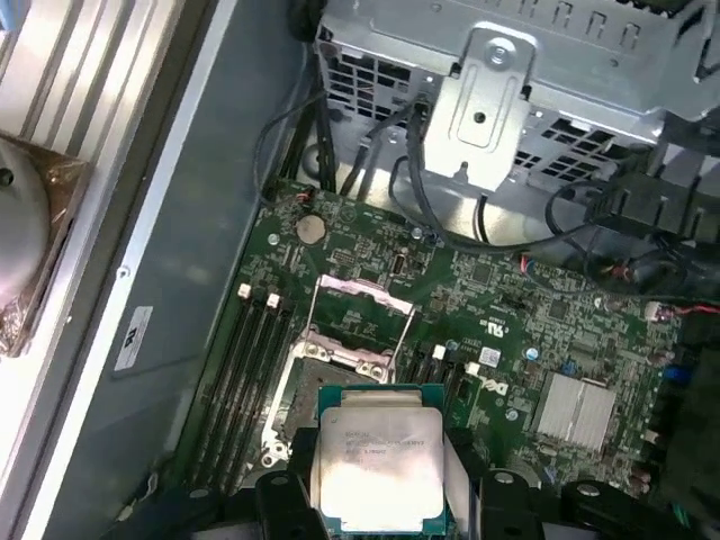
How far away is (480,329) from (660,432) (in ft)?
0.45

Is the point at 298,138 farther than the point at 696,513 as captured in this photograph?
Yes

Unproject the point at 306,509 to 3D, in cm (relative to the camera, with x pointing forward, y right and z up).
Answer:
(9.5, -1.1, -5.0)

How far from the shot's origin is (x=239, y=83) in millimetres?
216

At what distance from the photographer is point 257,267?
314 millimetres

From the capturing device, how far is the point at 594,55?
237mm

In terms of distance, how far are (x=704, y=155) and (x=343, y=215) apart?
0.692 ft

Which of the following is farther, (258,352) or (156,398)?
(258,352)

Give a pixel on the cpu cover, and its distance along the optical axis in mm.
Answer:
(361, 290), 310 mm

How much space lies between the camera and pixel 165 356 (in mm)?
246

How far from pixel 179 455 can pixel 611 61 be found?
358 mm

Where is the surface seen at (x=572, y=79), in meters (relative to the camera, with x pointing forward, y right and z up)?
(0.237, 0.115, 0.105)

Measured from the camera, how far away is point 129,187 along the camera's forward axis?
16.6cm

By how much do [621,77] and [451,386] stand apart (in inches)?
8.12

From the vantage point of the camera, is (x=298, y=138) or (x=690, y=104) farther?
(x=298, y=138)

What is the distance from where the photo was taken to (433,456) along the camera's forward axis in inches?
5.97

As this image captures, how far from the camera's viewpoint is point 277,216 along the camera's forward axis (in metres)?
0.32

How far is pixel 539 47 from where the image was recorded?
0.24 metres
